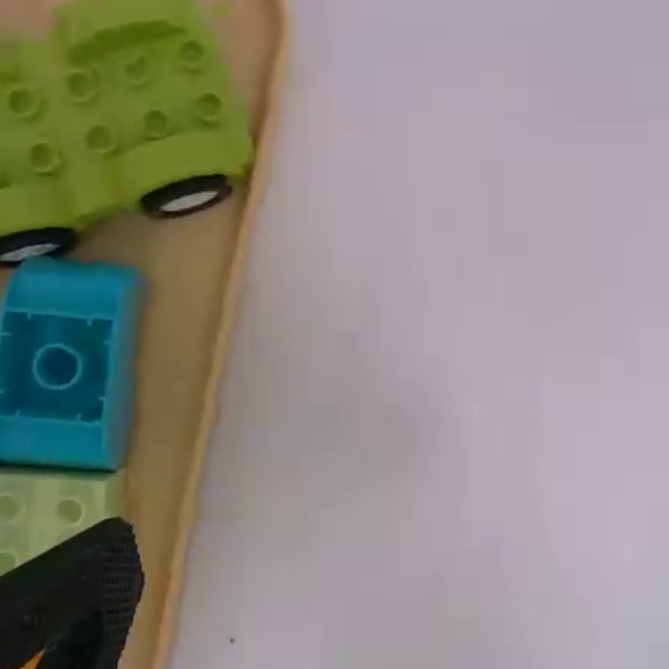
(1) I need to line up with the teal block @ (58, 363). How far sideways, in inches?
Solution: left by 4.0
